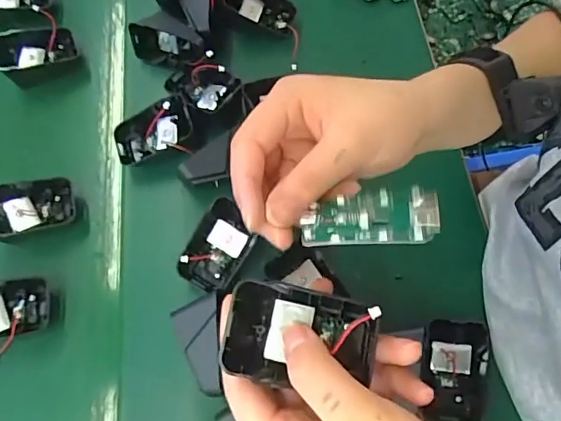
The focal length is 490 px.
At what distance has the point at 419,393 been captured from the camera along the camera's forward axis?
0.228 m

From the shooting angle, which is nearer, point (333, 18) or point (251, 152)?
point (251, 152)

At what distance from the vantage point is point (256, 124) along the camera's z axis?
0.246 meters

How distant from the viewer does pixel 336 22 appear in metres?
0.487

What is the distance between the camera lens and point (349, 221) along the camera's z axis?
0.235m

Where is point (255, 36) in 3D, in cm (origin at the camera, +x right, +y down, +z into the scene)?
(-2.4, -17.0, 46.3)

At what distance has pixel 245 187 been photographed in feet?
0.763

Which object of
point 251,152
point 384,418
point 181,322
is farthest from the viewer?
point 181,322

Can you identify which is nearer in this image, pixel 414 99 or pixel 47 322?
pixel 414 99

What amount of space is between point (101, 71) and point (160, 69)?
2.38 inches

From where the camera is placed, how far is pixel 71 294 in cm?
43.7

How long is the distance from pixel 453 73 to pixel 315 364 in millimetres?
197

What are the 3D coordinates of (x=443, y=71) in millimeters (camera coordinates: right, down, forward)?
(104, -88, 297)

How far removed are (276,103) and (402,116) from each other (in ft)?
0.225

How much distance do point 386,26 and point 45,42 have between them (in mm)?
345

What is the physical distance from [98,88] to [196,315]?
0.263m

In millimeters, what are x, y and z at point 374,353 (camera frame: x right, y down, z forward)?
(45, 67, 237)

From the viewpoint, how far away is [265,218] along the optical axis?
23.6cm

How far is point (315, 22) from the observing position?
48.1cm

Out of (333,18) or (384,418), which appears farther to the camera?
(333,18)

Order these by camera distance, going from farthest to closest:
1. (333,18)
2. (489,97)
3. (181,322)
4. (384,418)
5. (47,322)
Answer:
(333,18)
(47,322)
(181,322)
(489,97)
(384,418)

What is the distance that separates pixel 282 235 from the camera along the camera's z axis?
23.9 centimetres

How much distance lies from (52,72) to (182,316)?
28.8 cm
